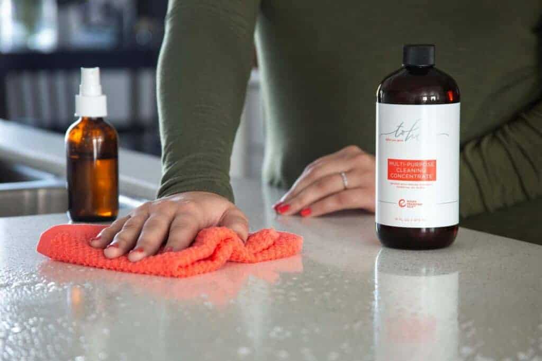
Which thing is bigger actually, the orange microfiber cloth near 170,263 or the black bottle cap near 418,54?
=> orange microfiber cloth
The white spray nozzle near 90,95 and the orange microfiber cloth near 170,263: which of them is farther from the lens?
=> white spray nozzle
Along its longest axis, how long is the white spray nozzle near 90,95? [millimeters] Number only.
=> 50
